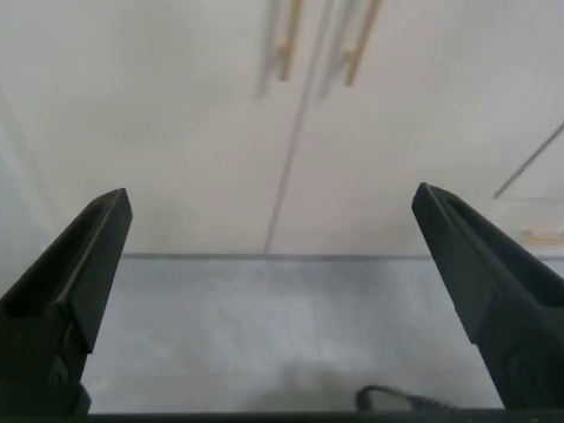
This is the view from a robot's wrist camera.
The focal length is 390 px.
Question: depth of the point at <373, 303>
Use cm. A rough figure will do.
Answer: roughly 86 centimeters

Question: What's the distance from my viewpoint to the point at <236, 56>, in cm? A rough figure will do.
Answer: roughly 41 centimeters

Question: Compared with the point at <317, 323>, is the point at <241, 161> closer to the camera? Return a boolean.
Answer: true

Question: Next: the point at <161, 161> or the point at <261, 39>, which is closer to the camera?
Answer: the point at <261, 39>

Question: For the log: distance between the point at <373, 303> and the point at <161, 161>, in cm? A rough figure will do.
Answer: roughly 58 centimeters

